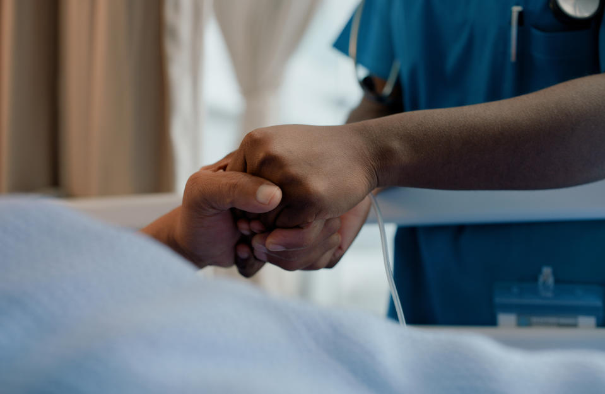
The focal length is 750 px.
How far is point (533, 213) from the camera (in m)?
0.562
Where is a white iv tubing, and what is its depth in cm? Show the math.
Position in the image: (388, 262)
Opposite edges: (373, 194), (402, 325)
Size in the image = √((402 - 373)² + (325 - 194)²) = 134 px
Physical size ≈ 9.5 cm
Depth = focal length · physical size / size in the image = 750 · 9.5 / 134 = 53.2 cm
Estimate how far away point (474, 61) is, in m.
0.676
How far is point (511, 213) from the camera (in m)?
0.571
